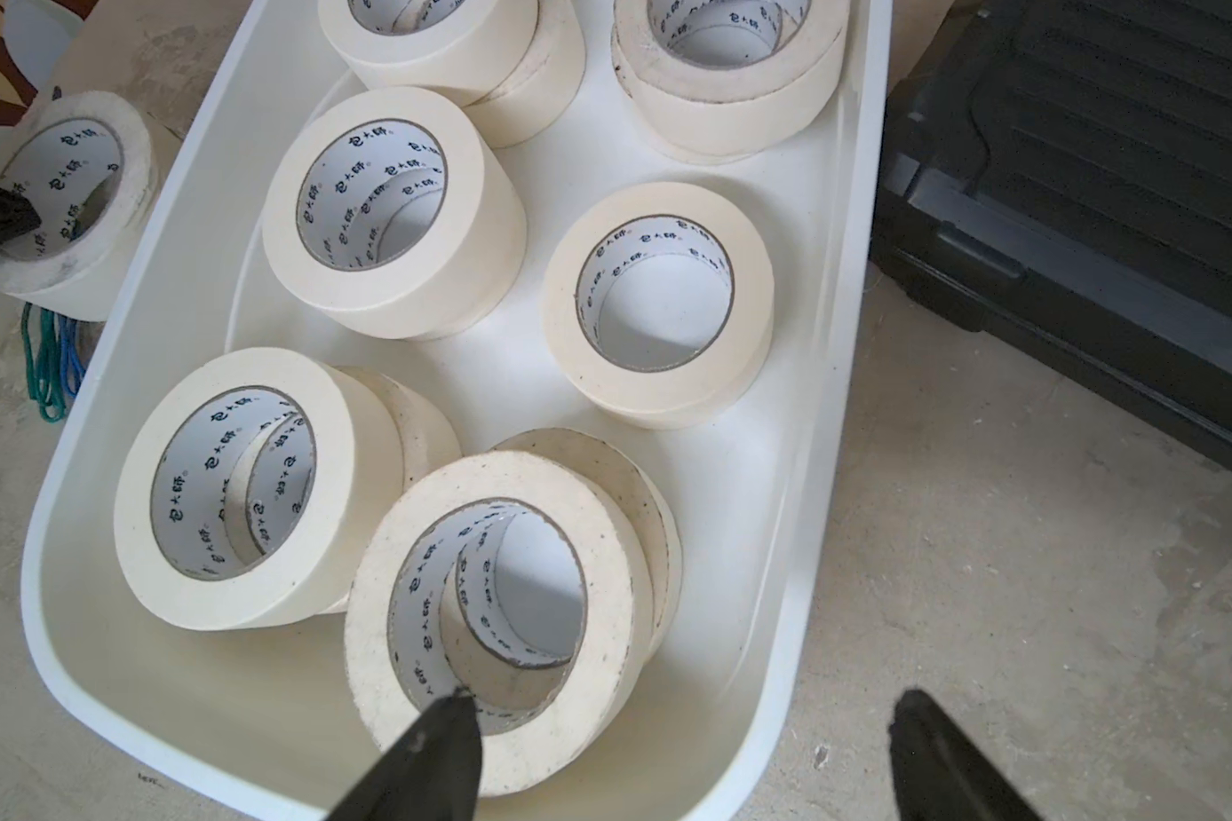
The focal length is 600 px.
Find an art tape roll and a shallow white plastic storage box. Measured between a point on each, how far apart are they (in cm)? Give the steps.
Art tape roll: at (84, 157), depth ≈ 33.8 cm
Shallow white plastic storage box: at (226, 708), depth ≈ 25.0 cm
Offset across the image ≈ 28.7 cm
Depth offset = 33.8 - 25.0 = 8.8 cm
Total distance = sqrt(offset across the image^2 + depth offset^2) = sqrt(28.7^2 + 8.8^2) = 30.0 cm
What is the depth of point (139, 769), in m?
0.311
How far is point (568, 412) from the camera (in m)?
0.325
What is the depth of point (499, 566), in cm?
30.7
